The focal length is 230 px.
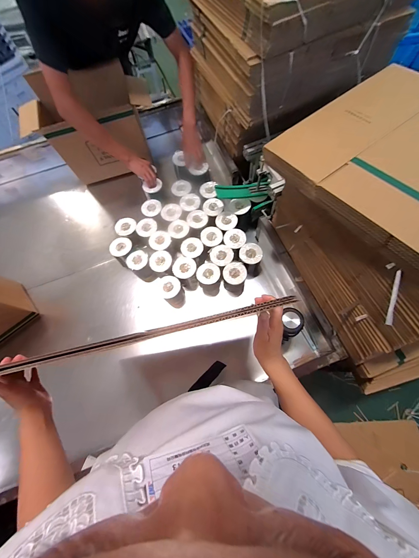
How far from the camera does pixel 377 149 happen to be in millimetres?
568

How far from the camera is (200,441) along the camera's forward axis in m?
0.29

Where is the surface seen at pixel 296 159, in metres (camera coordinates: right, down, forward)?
(0.219, -0.301, 0.584)

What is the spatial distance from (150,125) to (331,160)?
1209mm

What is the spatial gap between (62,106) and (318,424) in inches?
47.91

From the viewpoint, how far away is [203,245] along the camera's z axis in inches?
38.14

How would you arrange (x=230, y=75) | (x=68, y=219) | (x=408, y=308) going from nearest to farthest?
(x=408, y=308) → (x=230, y=75) → (x=68, y=219)

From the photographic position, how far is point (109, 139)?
102.5 centimetres

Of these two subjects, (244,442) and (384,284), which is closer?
(244,442)

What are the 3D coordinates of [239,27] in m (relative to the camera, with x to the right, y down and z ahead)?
(0.088, -0.749, 0.689)

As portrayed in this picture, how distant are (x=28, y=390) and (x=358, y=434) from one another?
181.0 cm

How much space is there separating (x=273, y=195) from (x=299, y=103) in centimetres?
33.4

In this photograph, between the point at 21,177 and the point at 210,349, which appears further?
the point at 21,177

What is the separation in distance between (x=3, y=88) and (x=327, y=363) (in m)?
2.86

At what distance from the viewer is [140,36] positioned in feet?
5.43

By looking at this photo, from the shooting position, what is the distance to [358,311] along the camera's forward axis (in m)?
0.66

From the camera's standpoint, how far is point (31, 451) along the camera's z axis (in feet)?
1.36

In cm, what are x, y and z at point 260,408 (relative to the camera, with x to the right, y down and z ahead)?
(7.6, 19.3, 34.5)

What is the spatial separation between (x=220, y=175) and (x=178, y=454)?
1176 mm

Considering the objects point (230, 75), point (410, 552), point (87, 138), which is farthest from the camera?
point (87, 138)

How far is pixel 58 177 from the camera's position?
1.35m

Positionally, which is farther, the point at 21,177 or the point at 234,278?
the point at 21,177

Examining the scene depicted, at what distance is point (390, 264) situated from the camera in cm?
52.0
